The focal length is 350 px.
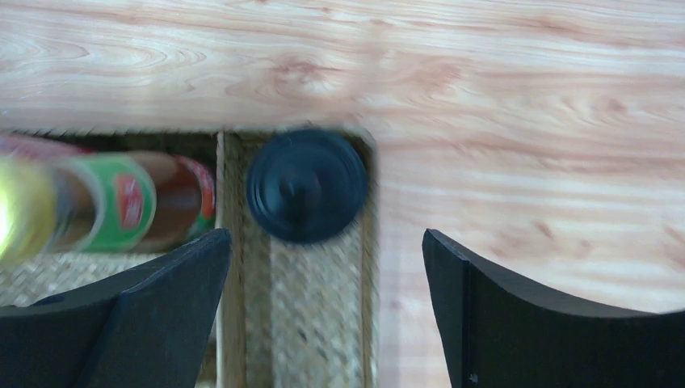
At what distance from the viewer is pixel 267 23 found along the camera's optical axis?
0.932 ft

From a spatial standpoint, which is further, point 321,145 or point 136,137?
point 136,137

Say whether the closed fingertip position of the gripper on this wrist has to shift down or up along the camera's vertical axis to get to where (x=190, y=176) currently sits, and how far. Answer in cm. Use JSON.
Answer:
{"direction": "up", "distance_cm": 2.8}

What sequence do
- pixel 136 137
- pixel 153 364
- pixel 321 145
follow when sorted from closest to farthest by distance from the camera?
pixel 153 364 < pixel 321 145 < pixel 136 137

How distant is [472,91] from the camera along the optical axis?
29.1cm

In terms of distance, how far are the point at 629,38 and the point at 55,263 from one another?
1.689 ft

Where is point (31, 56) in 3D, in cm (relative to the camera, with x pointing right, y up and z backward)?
(-24.7, 10.9, -27.7)

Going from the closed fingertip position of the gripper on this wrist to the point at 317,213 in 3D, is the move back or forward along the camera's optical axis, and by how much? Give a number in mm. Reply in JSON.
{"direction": "forward", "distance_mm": 22}

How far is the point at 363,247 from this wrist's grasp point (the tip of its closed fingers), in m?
0.133

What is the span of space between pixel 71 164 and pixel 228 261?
68 millimetres

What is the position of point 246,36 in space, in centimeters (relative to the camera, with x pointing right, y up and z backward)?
(-7.6, 12.7, -28.3)

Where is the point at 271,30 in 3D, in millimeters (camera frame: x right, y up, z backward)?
(-56, 133, -284)

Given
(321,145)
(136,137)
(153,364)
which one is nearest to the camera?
(153,364)

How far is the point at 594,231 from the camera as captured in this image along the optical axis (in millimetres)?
295

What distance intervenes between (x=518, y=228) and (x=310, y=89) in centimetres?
21.0

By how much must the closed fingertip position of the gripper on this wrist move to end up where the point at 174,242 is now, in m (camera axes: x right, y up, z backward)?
(-0.086, -0.008, -0.044)

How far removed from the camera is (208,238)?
0.129 m

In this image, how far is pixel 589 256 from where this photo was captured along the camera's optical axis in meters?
0.295

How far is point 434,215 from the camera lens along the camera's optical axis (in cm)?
29.0

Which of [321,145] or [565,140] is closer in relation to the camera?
[321,145]

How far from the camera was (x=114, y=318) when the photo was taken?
0.074 metres

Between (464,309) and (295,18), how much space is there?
265 mm

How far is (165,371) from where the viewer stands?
9.6 cm

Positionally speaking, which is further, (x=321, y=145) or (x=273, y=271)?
(x=273, y=271)

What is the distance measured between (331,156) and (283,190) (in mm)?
29

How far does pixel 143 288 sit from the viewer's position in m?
0.085

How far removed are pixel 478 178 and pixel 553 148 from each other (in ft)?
0.231
